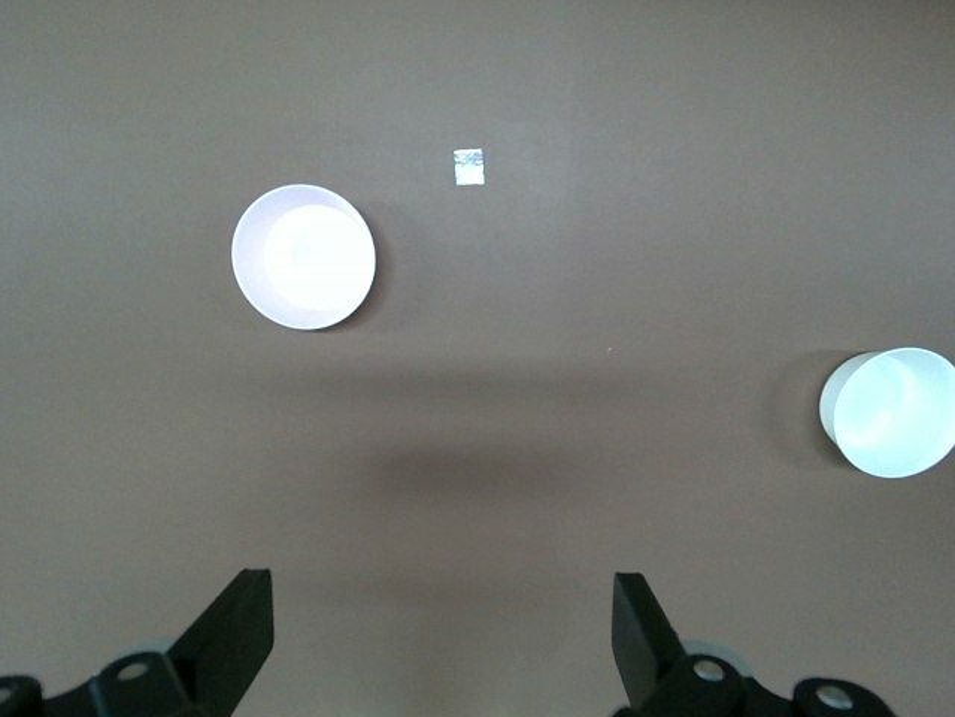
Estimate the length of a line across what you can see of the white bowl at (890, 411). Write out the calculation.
True size ≈ 11.6 cm
Edges: (886, 351), (886, 477)
Apparent size = 477 − 351 = 126 px
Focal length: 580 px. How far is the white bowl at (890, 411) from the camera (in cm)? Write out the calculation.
Depth = focal length × true size ÷ apparent size = 580 × 11.6 ÷ 126 = 53.4 cm
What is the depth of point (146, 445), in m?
0.56
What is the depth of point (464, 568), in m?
0.59
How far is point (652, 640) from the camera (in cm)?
11.6
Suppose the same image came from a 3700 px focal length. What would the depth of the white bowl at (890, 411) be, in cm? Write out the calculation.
Depth = focal length × true size ÷ apparent size = 3700 × 11.6 ÷ 126 = 340.6 cm
